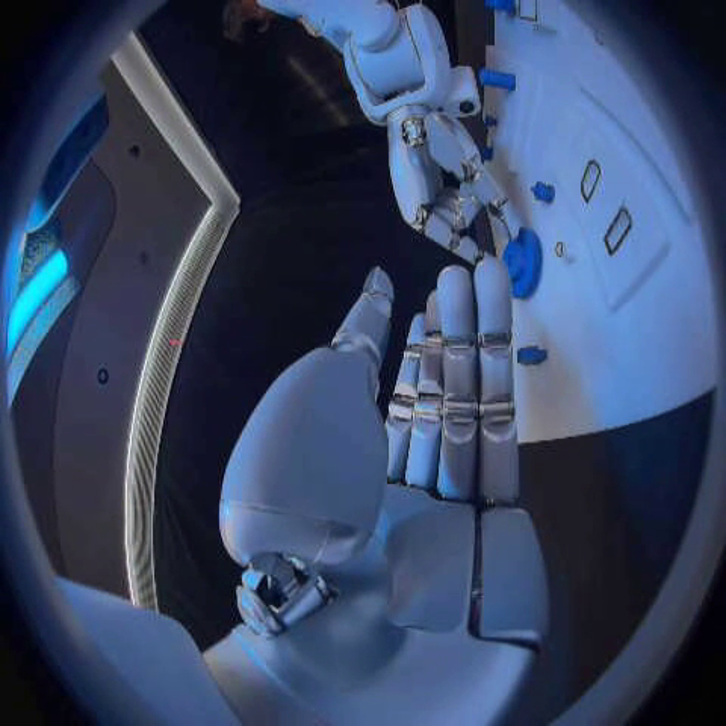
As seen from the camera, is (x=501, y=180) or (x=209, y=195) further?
(x=209, y=195)

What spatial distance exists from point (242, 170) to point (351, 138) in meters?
0.841

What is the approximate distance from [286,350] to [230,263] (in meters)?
0.805

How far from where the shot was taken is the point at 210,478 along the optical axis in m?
0.819

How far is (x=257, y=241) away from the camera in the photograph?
1.103 metres

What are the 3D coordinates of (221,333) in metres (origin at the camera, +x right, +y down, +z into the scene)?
(-0.838, -0.141, 1.008)

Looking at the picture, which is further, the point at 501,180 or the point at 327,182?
the point at 327,182

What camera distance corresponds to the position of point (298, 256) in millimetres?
956

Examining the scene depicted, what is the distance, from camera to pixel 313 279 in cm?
89.1

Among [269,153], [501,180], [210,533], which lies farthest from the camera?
[269,153]

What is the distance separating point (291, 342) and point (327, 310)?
19.3 centimetres

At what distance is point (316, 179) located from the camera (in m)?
1.097

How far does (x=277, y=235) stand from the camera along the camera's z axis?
105.4 centimetres

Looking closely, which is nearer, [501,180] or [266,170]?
[501,180]

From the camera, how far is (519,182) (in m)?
0.164

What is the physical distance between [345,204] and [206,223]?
107.5cm

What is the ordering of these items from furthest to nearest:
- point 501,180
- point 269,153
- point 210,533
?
point 269,153 > point 210,533 > point 501,180

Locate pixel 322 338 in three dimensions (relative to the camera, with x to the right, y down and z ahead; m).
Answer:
(-0.175, -0.082, 0.800)

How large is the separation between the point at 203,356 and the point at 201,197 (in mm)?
943

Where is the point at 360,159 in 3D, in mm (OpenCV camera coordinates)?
(-39, -984, 1007)

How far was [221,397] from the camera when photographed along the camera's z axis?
907 mm

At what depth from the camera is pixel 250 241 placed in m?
1.131

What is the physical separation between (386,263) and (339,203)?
0.457 m
